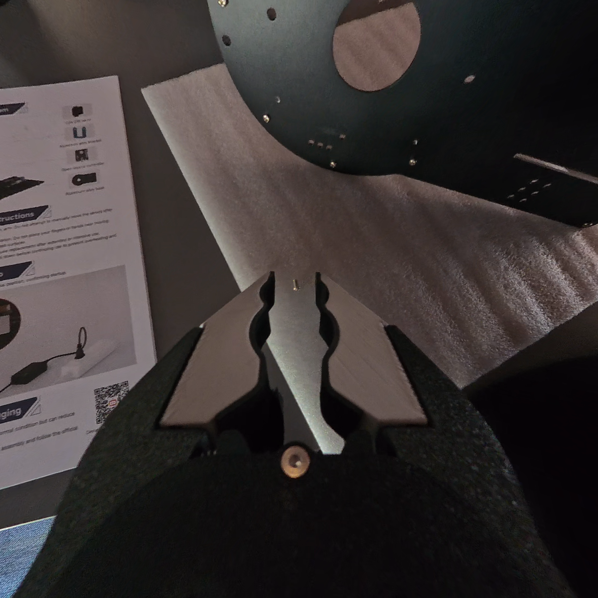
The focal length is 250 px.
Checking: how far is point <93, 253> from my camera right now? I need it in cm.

17.3 centimetres

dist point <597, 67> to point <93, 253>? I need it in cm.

28.7 centimetres

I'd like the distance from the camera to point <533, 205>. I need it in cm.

18.7 centimetres

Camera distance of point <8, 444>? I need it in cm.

14.4 centimetres

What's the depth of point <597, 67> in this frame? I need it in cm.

10.8 centimetres

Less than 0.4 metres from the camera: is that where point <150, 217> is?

yes

